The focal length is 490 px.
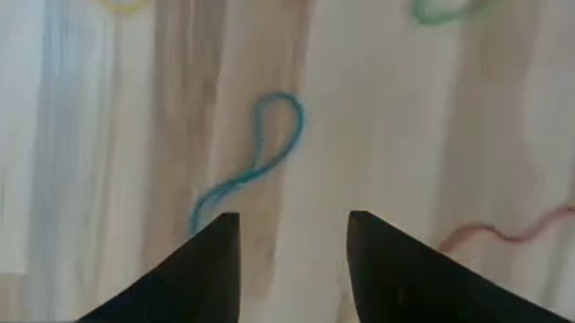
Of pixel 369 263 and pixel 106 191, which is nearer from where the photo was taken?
pixel 369 263

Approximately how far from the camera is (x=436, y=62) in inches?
10.95

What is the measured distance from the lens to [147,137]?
9.84 inches

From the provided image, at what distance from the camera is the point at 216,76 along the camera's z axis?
25.2 cm

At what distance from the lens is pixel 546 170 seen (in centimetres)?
30.7

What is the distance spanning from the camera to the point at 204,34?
0.809 ft

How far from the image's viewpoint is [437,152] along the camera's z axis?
289 mm

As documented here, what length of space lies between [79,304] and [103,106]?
107mm

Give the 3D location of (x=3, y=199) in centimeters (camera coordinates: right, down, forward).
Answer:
(-14.4, 1.9, 23.9)

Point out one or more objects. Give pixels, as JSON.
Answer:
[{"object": "teal band", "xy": [252, 167]}]

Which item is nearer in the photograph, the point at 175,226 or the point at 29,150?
the point at 29,150

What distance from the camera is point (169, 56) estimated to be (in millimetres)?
245

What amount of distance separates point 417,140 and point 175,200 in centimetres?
14.0

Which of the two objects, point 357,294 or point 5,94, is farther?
point 5,94

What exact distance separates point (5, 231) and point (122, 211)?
59 millimetres

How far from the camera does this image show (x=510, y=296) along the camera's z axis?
70 mm

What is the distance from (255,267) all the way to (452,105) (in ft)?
0.475

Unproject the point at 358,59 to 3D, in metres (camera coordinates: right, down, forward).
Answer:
(0.038, -0.055, 0.268)
